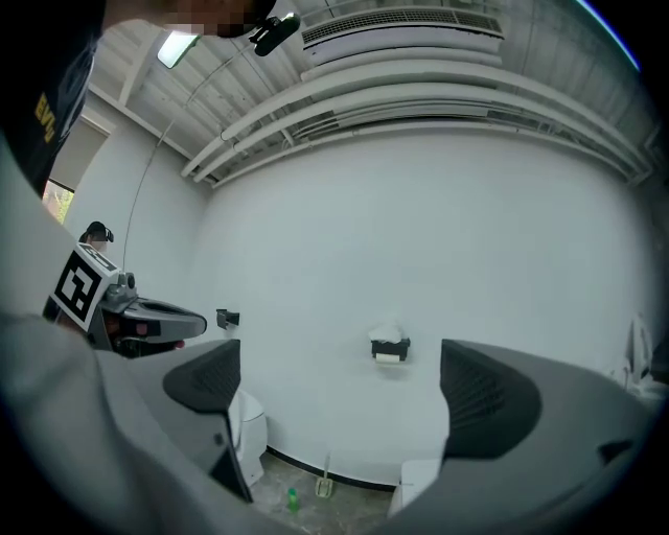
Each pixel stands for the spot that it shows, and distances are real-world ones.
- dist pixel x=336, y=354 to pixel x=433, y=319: 50.5 cm.
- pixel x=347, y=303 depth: 79.2 cm.
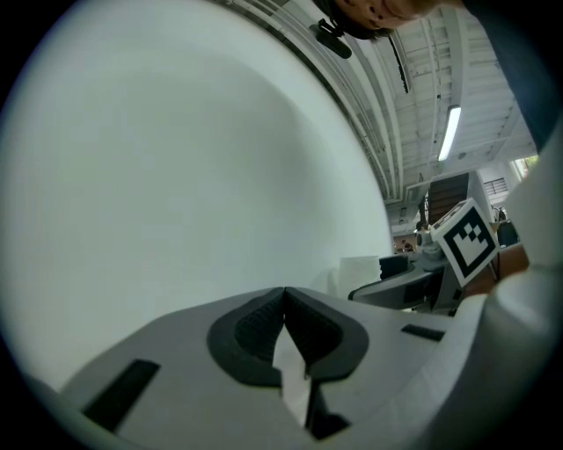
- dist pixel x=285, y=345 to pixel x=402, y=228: 645.2 cm.
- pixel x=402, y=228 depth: 433.2 cm.
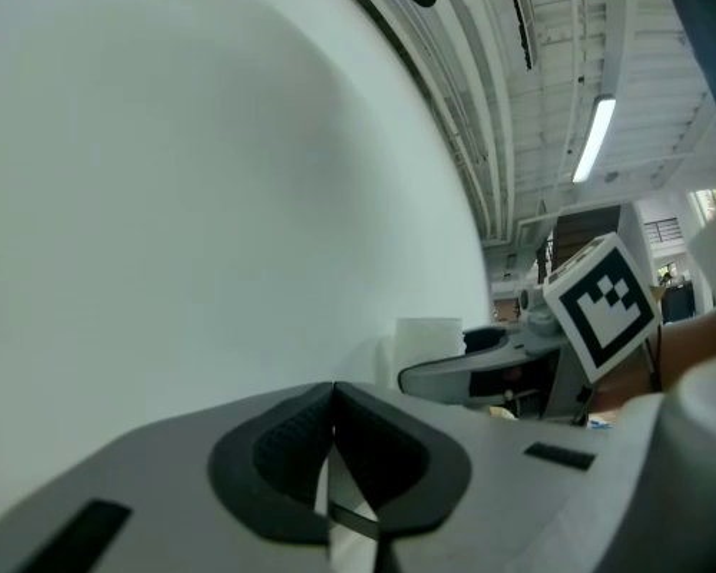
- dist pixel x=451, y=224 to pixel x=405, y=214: 50.9 cm.
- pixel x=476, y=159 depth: 166.6 cm.
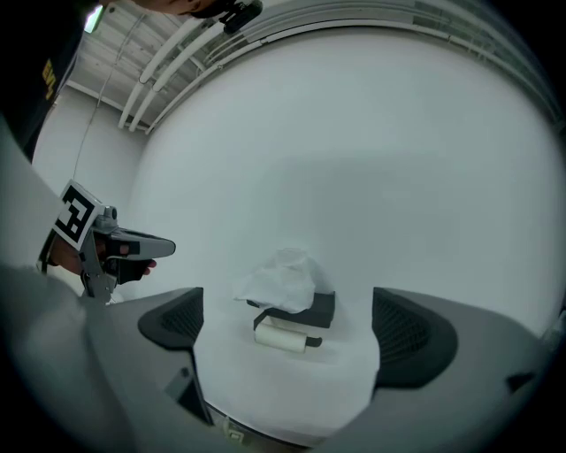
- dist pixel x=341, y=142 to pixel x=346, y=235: 23.7 cm.
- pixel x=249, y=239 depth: 35.3 cm.
